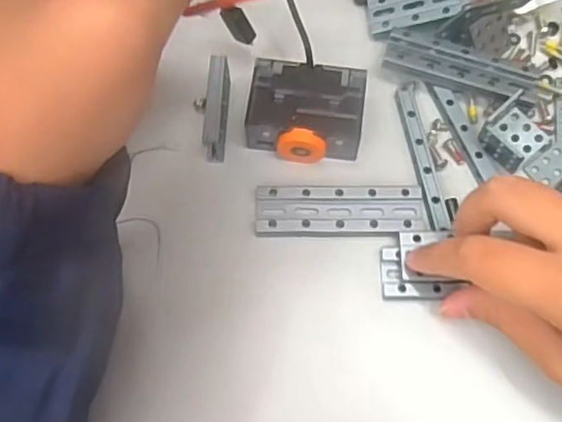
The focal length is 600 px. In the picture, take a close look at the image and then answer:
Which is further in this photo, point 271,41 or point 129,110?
point 271,41

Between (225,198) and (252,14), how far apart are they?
0.360ft

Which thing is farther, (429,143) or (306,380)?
(429,143)

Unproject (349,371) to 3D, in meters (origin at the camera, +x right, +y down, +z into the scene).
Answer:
(0.031, 0.072, 0.272)

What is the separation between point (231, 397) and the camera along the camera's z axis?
0.877 feet

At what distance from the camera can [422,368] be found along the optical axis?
270 mm

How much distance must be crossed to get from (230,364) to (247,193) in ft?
0.268

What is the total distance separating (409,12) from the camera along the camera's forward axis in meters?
0.320

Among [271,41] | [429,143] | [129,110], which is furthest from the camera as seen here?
[271,41]

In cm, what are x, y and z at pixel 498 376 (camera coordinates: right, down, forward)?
(9.6, 7.3, 26.5)

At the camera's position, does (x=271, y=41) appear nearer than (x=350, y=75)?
No

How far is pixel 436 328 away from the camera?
0.897 feet

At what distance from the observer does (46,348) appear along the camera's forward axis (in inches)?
7.38

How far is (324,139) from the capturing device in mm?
293

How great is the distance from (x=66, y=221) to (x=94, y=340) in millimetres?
45

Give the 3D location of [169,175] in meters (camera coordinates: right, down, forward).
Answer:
(-0.055, -0.018, 0.299)

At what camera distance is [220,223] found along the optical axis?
0.292 meters

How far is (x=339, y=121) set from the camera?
0.949ft

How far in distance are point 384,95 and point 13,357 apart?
0.216 meters

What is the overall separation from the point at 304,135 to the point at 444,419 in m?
0.142

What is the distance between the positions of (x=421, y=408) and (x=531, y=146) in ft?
0.454

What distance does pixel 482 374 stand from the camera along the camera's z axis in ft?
0.874

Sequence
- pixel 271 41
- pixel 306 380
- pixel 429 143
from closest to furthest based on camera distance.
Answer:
pixel 306 380 < pixel 429 143 < pixel 271 41
